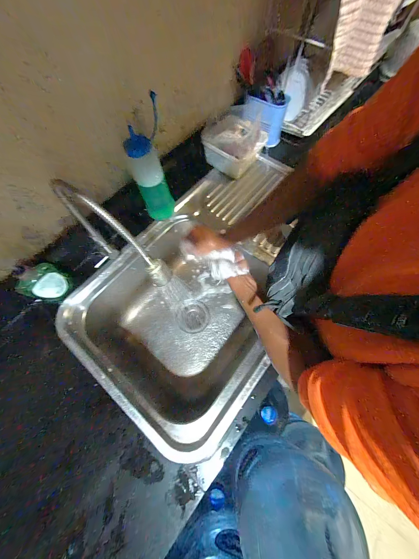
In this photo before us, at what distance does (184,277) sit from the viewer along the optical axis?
2.469 ft

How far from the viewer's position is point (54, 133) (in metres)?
0.383

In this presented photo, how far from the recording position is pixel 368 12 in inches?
19.28

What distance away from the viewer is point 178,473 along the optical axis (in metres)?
0.389

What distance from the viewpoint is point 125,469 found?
0.395 meters

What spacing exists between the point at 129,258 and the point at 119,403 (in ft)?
1.183

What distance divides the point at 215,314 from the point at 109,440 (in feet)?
1.402

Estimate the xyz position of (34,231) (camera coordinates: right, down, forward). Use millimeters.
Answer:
(-380, -103, 432)

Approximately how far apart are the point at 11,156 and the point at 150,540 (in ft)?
2.307

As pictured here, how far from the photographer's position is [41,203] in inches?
16.05

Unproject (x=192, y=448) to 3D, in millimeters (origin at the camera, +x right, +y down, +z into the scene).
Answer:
(-35, 346, 406)

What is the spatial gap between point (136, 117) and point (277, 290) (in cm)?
51.8

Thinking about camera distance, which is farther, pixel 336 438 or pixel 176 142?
pixel 176 142

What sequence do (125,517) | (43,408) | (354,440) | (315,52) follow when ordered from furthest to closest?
(315,52) → (43,408) → (125,517) → (354,440)

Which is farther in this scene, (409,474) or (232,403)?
(232,403)

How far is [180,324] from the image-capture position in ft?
2.287

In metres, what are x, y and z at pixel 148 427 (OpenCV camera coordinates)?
(-0.130, 0.312, 0.419)

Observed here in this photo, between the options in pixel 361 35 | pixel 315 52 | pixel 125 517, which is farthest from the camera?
pixel 315 52

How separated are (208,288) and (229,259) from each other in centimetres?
28.5

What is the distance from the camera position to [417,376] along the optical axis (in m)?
0.137

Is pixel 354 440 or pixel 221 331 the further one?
pixel 221 331

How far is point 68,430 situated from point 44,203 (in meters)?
0.469

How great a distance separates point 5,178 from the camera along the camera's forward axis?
0.345m
